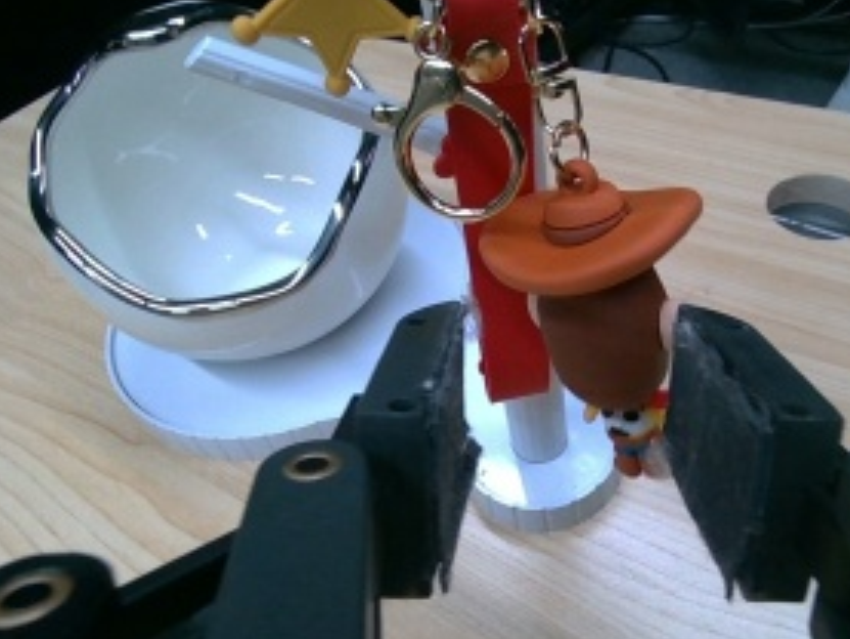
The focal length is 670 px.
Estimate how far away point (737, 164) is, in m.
0.35
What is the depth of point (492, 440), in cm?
23.7
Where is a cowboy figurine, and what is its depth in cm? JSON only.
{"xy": [575, 241], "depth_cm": 10.9}
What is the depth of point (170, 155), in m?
0.28
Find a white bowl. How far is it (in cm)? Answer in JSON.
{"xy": [219, 201], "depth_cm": 29.4}
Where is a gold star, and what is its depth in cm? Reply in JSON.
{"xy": [326, 7], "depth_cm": 10.9}
